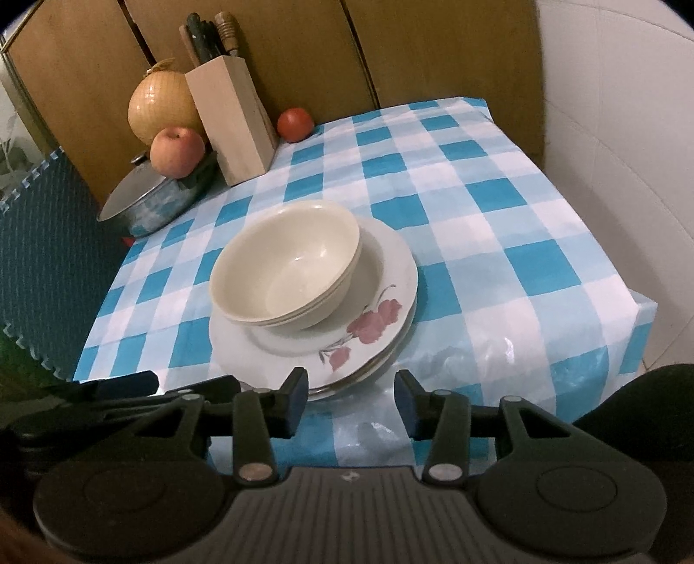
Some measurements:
> How much larger is the depth of the tomato at (295, 124) than that of the wooden knife block at (232, 120)?
~3.5 inches
> So how far away from us is the bowls at (285, 268) in this picture?
~10.4 inches
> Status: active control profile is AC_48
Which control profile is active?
AC_48
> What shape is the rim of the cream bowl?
Round
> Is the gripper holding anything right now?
No, its jaws are open and nothing is held between them.
> The yellow pomelo at (161, 101) — depth?
~14.9 inches
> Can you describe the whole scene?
A table covered with a blue and white checked cloth has cream bowls sitting on floral plates in the middle. Behind them are a wooden block holding knives, a lidded pot and some round produce. Brown panels stand at the back, and there is a white tiled wall on the right.
